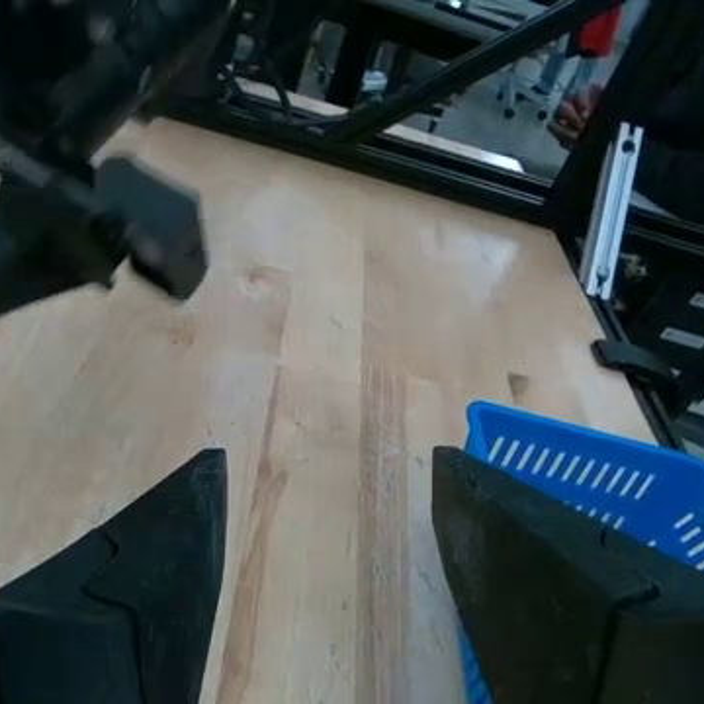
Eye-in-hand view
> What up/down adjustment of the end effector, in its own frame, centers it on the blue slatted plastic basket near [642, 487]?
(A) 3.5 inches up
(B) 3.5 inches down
B
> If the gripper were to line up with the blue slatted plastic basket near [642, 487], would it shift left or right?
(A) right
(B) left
A
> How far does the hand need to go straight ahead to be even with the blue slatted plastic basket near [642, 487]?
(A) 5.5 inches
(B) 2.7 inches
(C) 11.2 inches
A
